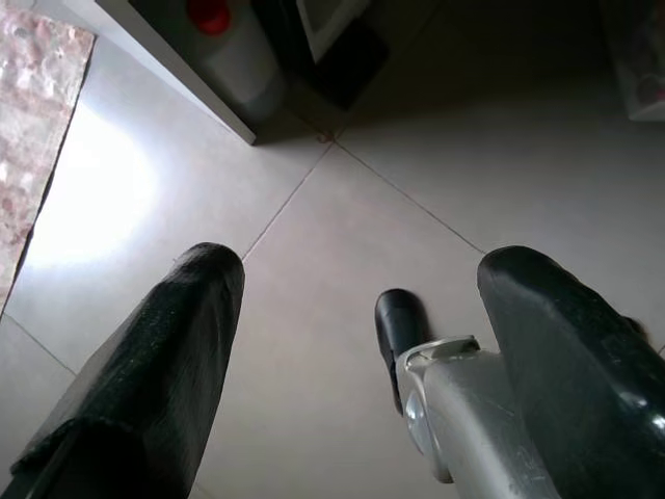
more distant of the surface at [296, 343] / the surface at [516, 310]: The surface at [296, 343].
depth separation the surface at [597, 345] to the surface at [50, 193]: 68.2 cm.
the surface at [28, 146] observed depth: 75.2 cm.
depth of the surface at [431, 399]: 24.1 cm.
